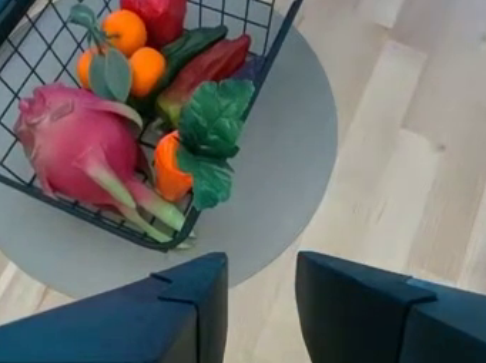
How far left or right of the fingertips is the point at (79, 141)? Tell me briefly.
Roughly 0.121 metres left.
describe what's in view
A dark wire basket holding a pink dragon fruit, small orange fruits, peppers and other colorful produce sits on a round gray surface over light wood, with two dark gripper fingers at the bottom edge.
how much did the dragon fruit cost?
Can't tell the price from the photo.
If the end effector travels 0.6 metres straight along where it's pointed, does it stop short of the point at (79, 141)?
No.
